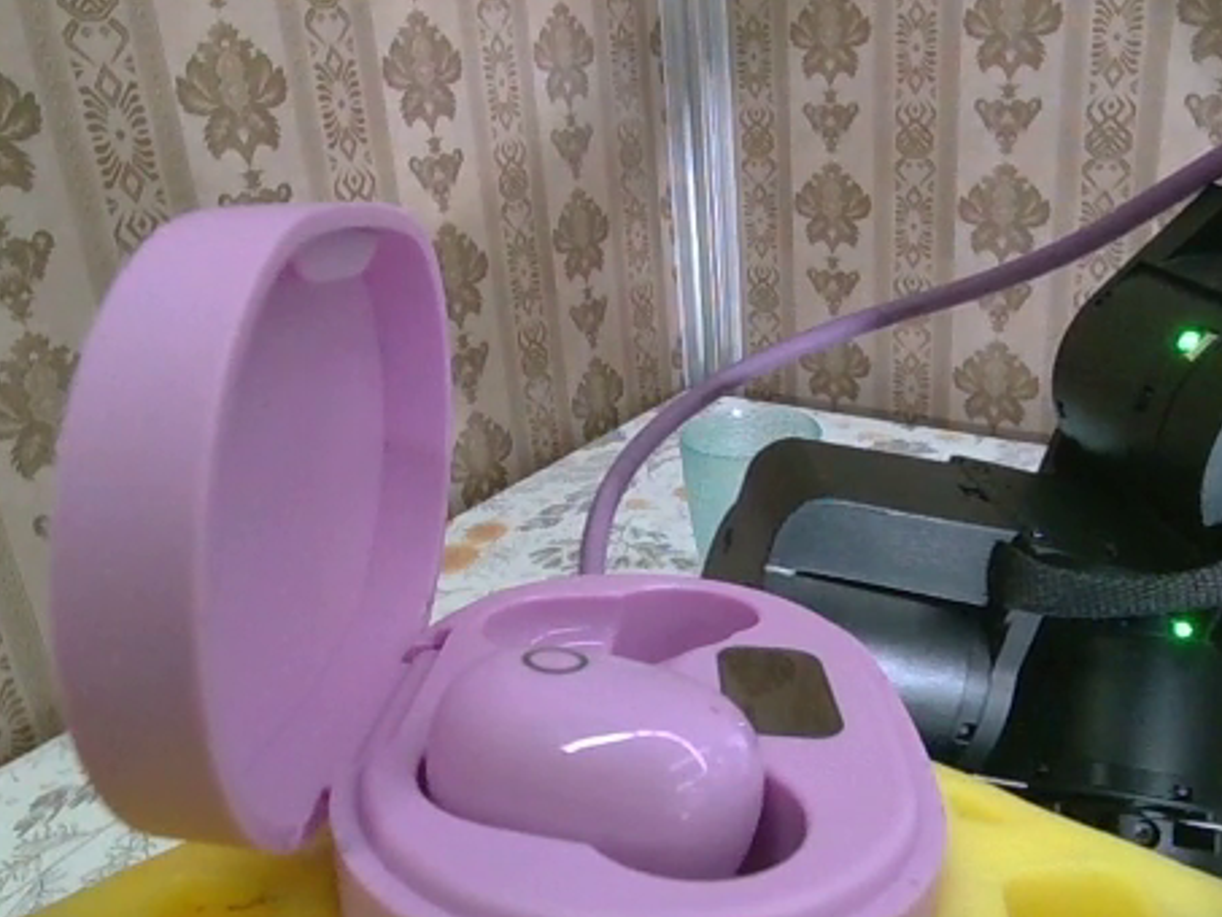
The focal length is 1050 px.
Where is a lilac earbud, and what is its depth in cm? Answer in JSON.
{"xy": [621, 756], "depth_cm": 6.0}
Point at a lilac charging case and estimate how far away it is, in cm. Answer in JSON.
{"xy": [254, 662], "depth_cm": 6.6}
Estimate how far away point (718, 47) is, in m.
0.87
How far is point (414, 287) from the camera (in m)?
0.09
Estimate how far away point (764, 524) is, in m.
0.22
